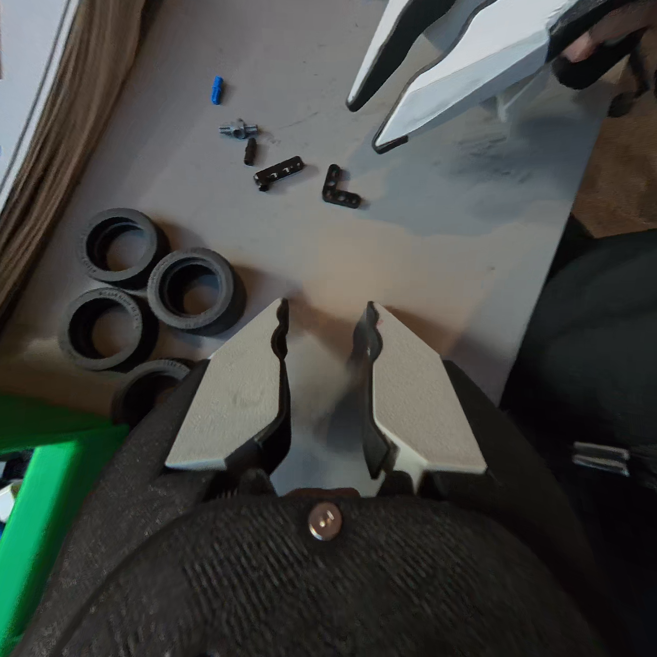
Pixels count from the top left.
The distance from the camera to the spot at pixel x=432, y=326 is 16 cm.
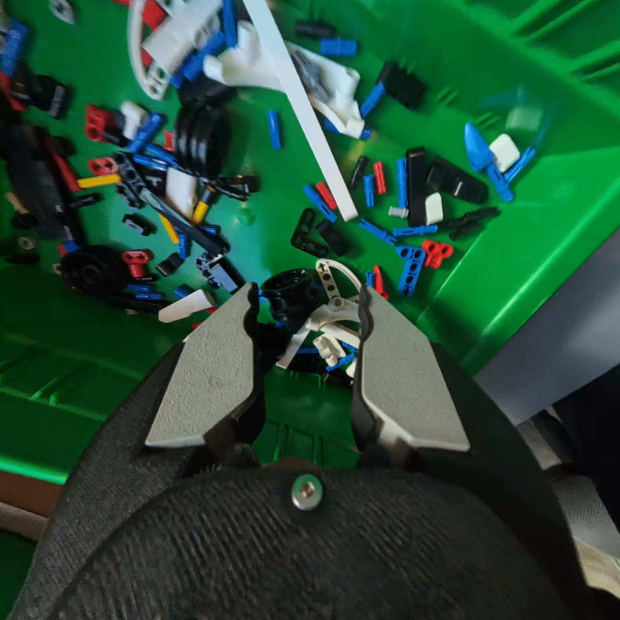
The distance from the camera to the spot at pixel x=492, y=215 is 14 cm.
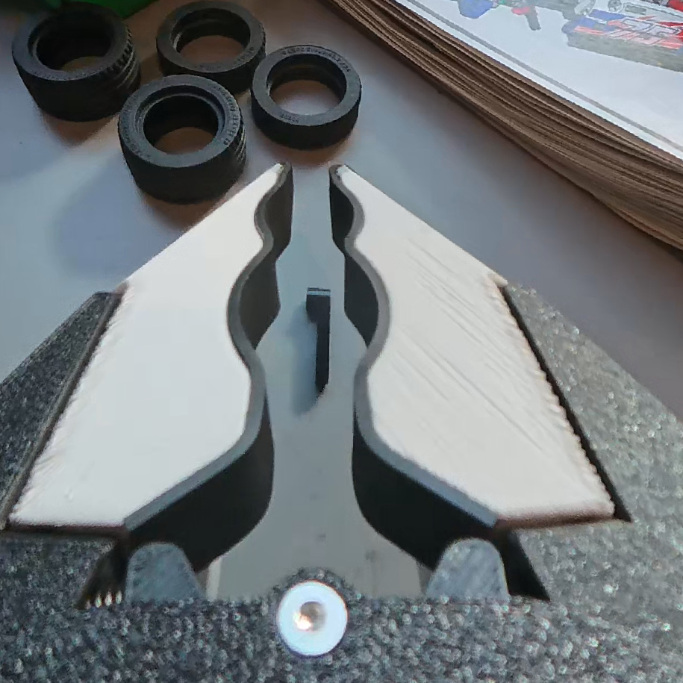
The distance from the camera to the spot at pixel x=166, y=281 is 10 cm.
